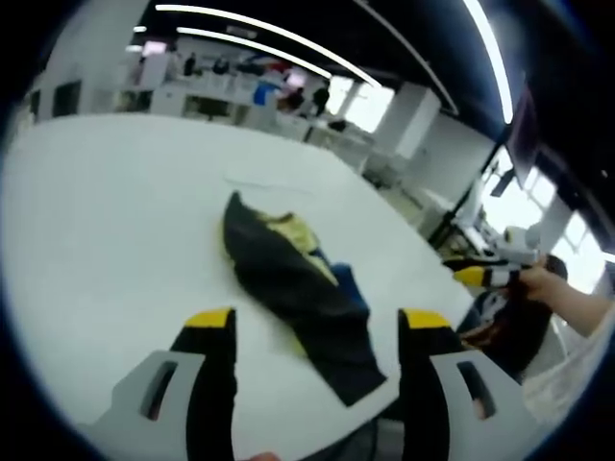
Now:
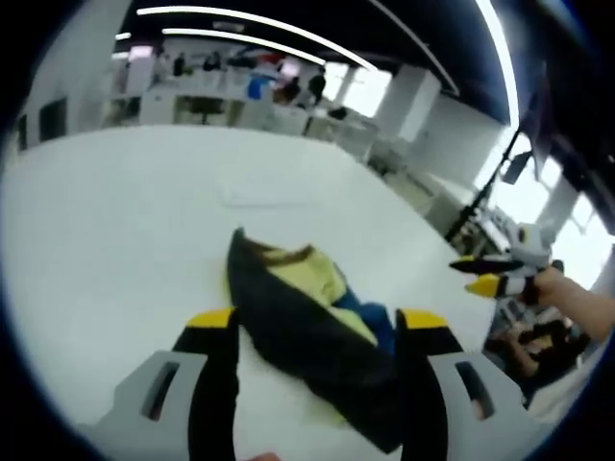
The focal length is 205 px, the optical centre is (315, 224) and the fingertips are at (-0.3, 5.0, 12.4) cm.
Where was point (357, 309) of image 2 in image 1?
[327, 265]
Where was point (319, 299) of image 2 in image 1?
[295, 245]
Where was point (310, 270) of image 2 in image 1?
[288, 228]
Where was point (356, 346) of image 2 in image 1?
[323, 283]
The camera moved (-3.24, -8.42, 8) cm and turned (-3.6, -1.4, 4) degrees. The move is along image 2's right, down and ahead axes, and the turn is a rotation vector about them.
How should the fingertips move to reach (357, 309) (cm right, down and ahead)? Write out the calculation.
Same point in image 1: (327, 265)
Lens distortion: too large to triangulate
Estimated depth ~ 30.1 cm
Right of the camera ~ 6.7 cm
Down from the camera ~ 13.6 cm
Offset = (right, down, depth) - fingertips = (6.7, 13.6, 30.1) - (-0.3, 5.0, 12.4) = (7.0, 8.6, 17.7) cm
Between the fingers? no
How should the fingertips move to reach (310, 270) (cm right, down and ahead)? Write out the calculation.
Same point in image 1: (288, 228)
Lens distortion: small
Corrected for the turn = (288, 228) rotated by (3.6, 1.4, -4) degrees = (293, 217)
Parallax in y = 217 - 270 = -53 px
Pixels from centre = 217 - 224 = -7 px
Depth = (focal length * move down - pixels from centre * move ahead) / parallax = (205 * (-8.42) - (-7) * 8) / (-53) = (-1726.1 - (-56)) / (-53) = -1670.1 / (-53) = 31.5 cm
Right of the camera = (x - centre x) * depth / focal length = (310 - 315) * 31.5 / 205 = -0.8 cm
Down from the camera = (y - centre y) * depth / focal length = (270 - 224) * 31.5 / 205 = 7.1 cm
Offset = (right, down, depth) - fingertips = (-0.8, 7.1, 31.5) - (-0.3, 5.0, 12.4) = (-0.5, 2.1, 19.1) cm
Between the fingers? no
